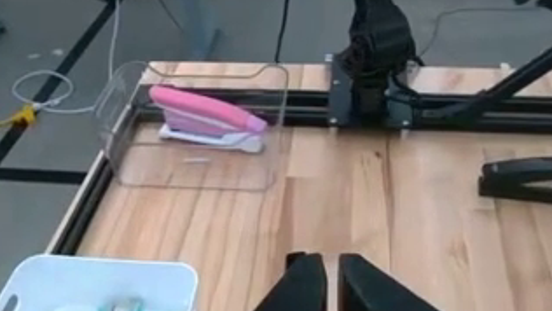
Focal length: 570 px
In reality, the pink stapler is 6.9 centimeters wide.
From one end to the other, the pink stapler is roughly 15.3 centimeters.
In this image, the depth of the pink stapler is roughly 81.9 centimeters.
The 3D distance between the white bin at 58,290 and the pink stapler at 205,121 comes to 31.8 centimeters.
